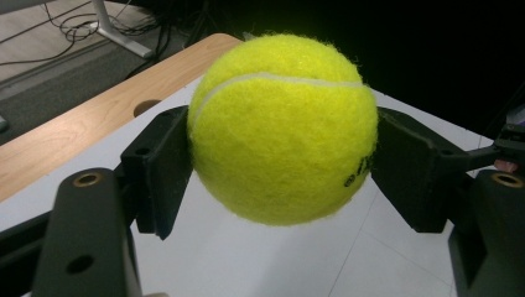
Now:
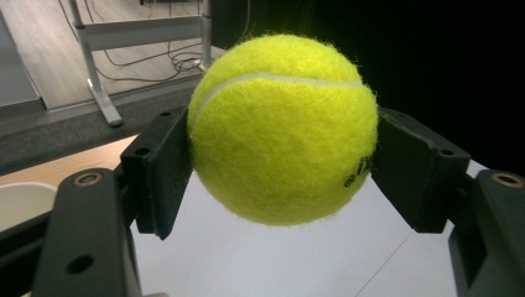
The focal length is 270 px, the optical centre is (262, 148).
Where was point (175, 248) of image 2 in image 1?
out of view
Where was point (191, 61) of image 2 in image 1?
[86, 25]
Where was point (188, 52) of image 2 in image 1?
[80, 14]
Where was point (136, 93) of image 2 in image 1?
[20, 81]
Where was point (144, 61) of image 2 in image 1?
[20, 35]
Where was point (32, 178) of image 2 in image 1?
out of view
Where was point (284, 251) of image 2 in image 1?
out of view
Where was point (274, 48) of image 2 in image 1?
moved
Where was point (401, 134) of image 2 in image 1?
on the gripper
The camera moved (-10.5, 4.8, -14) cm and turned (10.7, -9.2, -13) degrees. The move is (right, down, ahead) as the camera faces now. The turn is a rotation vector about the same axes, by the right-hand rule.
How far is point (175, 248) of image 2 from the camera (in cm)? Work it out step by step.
In image 1: out of view, so can't triangulate
Estimated depth: about 30.0 cm
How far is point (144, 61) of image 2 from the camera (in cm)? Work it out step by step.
In image 1: (20, 35)
Lens distortion: small
Corrected for the turn = (20, 35) rotated by (-10.7, 9.2, 13) degrees = (121, 61)
Shift in x = 121 - 144 = -23 px
Pixels from centre = 121 - 262 = -141 px
Depth = (focal length * move right - pixels from centre * move ahead) / shift = (270 * (-10.5) - (-141) * (-14)) / (-23) = (-2835 - 1974) / (-23) = -4809 / (-23) = 209.1 cm
